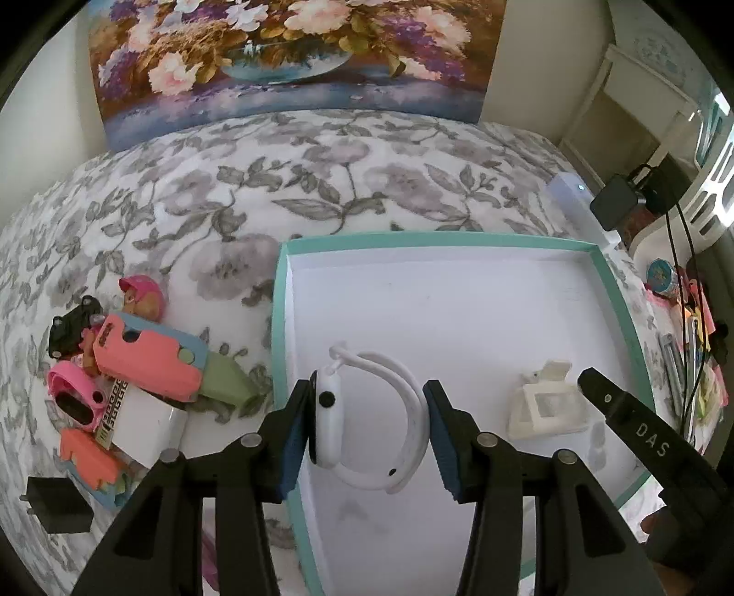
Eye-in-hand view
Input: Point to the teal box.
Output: (458, 239)
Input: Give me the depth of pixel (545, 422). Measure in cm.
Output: 13.0 centimetres.
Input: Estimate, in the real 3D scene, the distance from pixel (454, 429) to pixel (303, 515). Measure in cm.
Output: 8.9 centimetres.
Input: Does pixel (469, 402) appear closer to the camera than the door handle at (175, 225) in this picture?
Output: Not in the image.
